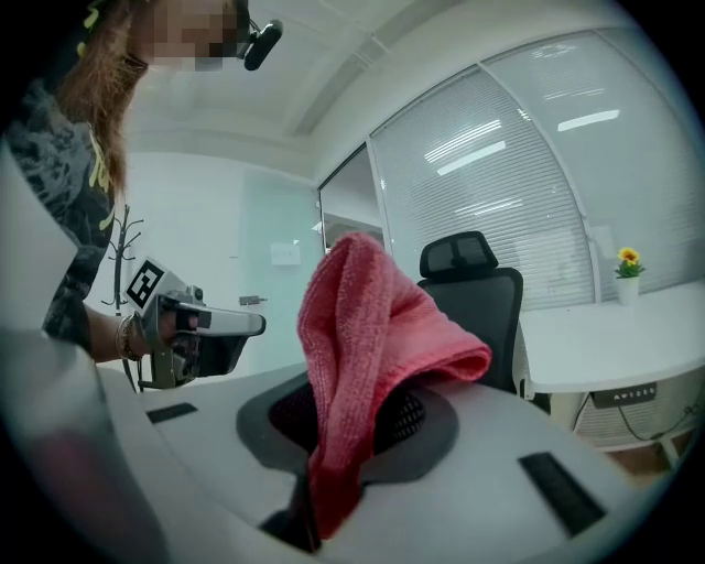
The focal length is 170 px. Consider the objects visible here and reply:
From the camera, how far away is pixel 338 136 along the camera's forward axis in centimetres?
155.8

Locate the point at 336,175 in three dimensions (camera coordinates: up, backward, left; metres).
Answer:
(1.160, -1.717, 0.206)

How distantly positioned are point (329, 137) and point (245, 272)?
185.6cm

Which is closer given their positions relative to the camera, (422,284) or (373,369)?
(373,369)

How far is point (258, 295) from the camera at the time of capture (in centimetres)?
130.1

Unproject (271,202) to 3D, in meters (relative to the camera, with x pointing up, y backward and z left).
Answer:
(0.772, -1.515, 0.850)

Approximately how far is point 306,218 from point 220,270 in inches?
40.14

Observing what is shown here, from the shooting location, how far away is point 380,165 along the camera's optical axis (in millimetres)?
1177

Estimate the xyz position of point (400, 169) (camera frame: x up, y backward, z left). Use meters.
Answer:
(0.780, -1.051, -0.330)

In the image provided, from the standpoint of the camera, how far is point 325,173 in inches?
67.83

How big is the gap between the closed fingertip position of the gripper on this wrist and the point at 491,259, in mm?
695

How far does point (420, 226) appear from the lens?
0.967 meters

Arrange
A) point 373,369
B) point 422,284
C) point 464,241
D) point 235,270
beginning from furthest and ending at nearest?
point 235,270
point 422,284
point 464,241
point 373,369

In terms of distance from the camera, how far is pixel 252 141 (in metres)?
1.468

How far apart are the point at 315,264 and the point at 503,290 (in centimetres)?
157.5

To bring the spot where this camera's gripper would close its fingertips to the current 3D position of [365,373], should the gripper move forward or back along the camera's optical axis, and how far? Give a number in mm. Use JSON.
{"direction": "back", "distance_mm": 46}

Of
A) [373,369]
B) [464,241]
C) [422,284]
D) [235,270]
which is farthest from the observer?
[235,270]

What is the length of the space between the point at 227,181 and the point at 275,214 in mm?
600

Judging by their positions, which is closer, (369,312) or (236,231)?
(369,312)

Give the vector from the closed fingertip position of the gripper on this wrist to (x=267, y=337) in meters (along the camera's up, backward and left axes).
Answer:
(-0.461, -1.172, 0.739)

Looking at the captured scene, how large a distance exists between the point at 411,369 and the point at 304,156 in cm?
257.2

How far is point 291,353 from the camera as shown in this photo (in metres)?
1.386

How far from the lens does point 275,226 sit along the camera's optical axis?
1507mm

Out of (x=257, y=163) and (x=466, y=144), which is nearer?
(x=466, y=144)

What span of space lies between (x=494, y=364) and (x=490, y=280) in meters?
0.349

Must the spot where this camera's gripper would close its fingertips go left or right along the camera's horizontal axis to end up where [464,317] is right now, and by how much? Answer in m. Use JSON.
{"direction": "right", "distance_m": 0.494}

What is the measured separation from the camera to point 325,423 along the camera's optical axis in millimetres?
60
